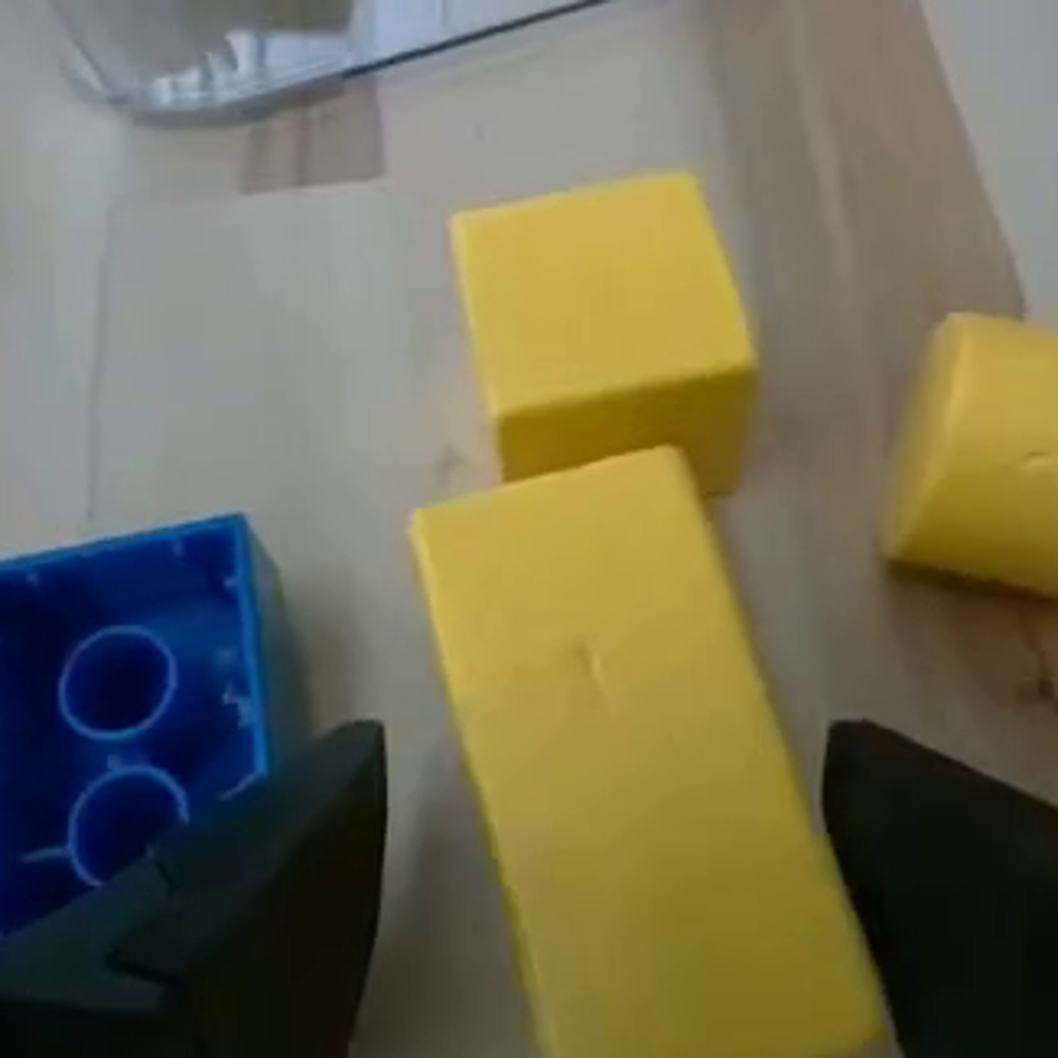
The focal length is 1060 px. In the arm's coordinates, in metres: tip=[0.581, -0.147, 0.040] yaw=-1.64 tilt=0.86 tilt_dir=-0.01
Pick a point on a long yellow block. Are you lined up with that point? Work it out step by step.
Long yellow block: at (646, 782)
Spot straight below the gripper: (605, 779)
Error right in the picture ≈ 0.003 m
Error up in the picture ≈ -0.005 m
Picture right, in the arm's axes = (cos(yaw), sin(yaw)) = (cos(-1.64), sin(-1.64)) = (-0.069, -0.998)
Picture up, in the arm's axes = (-sin(yaw), cos(yaw)) = (0.998, -0.069)
Move = error right · picture right + error up · picture up = 0.003 · (-0.069, -0.998) + (-0.005) · (0.998, -0.069) = (-0.005, -0.003) m
Goal = tip + move = (0.581, -0.147) + (-0.005, -0.003) = (0.576, -0.150) m
Length of the move = √((-0.005)² + (-0.003)²) = 0.006 m
Lined up (within 0.02 m)? 0.006 < 0.02, so yes
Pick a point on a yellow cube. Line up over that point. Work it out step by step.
Yellow cube: at (594, 310)
Spot straight below the gripper: (605, 779)
Error right in the picture ≈ 0.001 m
Error up in the picture ≈ 0.049 m
Picture right, in the arm's axes = (cos(yaw), sin(yaw)) = (cos(-1.64), sin(-1.64)) = (-0.069, -0.998)
Picture up, in the arm's axes = (-sin(yaw), cos(yaw)) = (0.998, -0.069)
Move = error right · picture right + error up · picture up = 0.001 · (-0.069, -0.998) + 0.049 · (0.998, -0.069) = (0.049, -0.004) m
Goal = tip + move = (0.581, -0.147) + (0.049, -0.004) = (0.630, -0.151) m
Length of the move = √(0.049² + (-0.004)²) = 0.049 m
Lined up already (within 0.02 m)? 0.049 ≥ 0.02, so no
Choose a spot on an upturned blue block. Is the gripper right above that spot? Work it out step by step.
Upturned blue block: at (109, 704)
Spot straight below the gripper: (605, 779)
Error right in the picture ≈ -0.056 m
Error up in the picture ≈ 0.010 m
Picture right, in the arm's axes = (cos(yaw), sin(yaw)) = (cos(-1.64), sin(-1.64)) = (-0.069, -0.998)
Picture up, in the arm's axes = (-sin(yaw), cos(yaw)) = (0.998, -0.069)
Move = error right · picture right + error up · picture up = -0.056 · (-0.069, -0.998) + 0.010 · (0.998, -0.069) = (0.014, 0.055) m
Goal = tip + move = (0.581, -0.147) + (0.014, 0.055) = (0.595, -0.092) m
Length of the move = √(0.014² + 0.055²) = 0.057 m
Lined up (within 0.02 m)? 0.057 ≥ 0.02, so no
